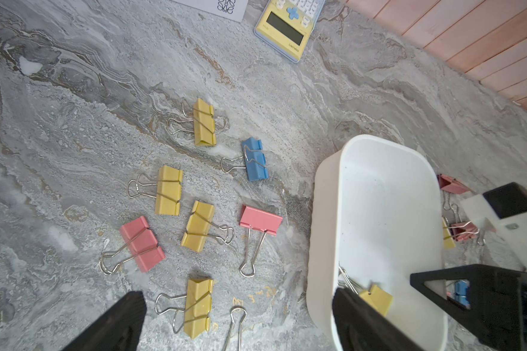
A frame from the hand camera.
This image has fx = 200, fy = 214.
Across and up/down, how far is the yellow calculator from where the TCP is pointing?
Move 7.1 cm right and 14.7 cm up.
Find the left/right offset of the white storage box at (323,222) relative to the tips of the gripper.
Something like 10.1 cm right.
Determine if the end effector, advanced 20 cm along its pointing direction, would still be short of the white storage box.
no
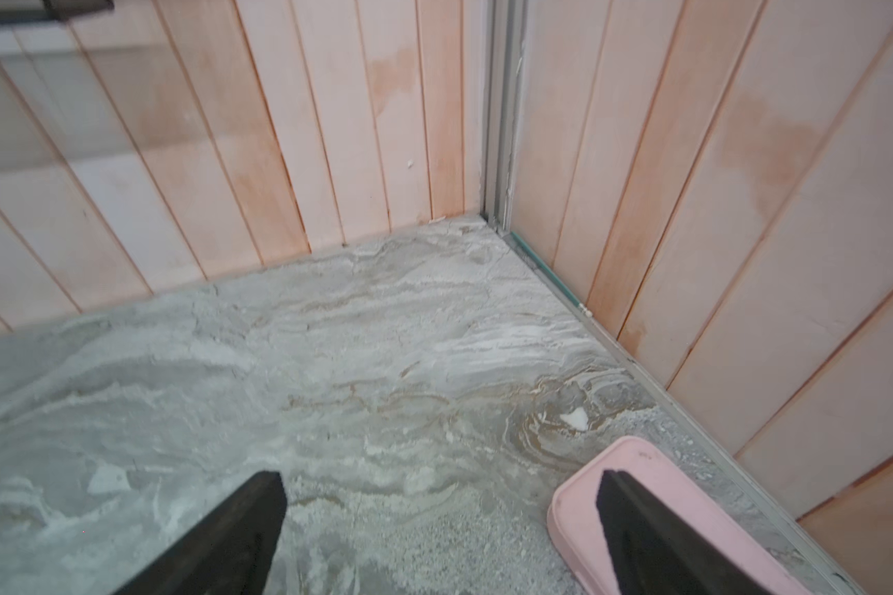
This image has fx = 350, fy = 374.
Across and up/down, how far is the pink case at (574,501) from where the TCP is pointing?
Move 7.9 cm right and 11.4 cm down.
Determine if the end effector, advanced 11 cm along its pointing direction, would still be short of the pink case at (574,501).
no
